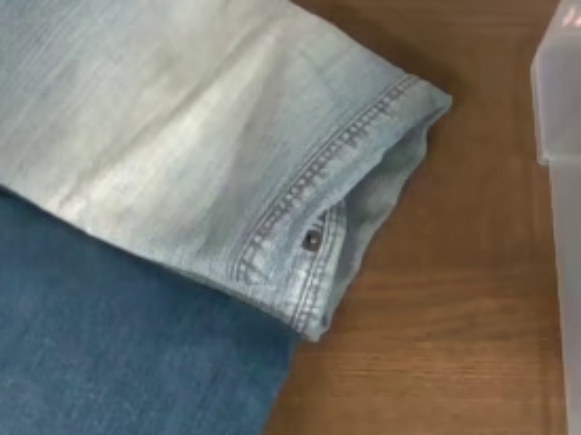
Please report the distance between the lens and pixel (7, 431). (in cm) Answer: 26.2 centimetres.
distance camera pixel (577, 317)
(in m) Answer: 0.333 metres.
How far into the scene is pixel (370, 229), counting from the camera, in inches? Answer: 13.6 inches.
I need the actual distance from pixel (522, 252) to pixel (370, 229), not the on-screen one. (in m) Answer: 0.079 metres.
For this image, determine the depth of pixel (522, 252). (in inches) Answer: 13.8 inches.
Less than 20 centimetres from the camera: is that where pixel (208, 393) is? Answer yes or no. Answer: No.
